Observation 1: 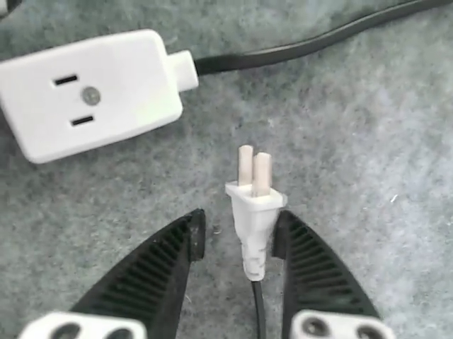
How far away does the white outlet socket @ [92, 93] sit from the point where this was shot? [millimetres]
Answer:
about 93 millimeters
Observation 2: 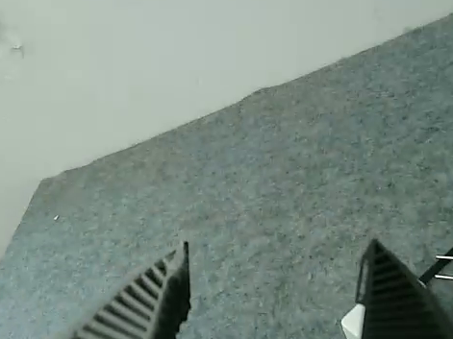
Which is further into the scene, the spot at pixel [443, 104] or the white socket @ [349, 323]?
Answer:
the spot at pixel [443, 104]
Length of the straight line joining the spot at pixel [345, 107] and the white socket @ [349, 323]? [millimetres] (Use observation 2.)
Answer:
about 245 millimeters
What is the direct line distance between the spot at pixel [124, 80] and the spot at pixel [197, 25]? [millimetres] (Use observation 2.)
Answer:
about 131 millimeters
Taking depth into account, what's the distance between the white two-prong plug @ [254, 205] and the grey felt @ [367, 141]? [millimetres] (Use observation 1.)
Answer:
about 57 millimeters
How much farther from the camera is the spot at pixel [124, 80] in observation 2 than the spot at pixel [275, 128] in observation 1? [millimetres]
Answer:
464 millimeters
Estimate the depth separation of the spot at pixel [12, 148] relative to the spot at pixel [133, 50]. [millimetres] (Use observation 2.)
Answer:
about 138 millimeters
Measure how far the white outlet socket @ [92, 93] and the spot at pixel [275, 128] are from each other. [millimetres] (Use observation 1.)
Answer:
about 66 millimeters
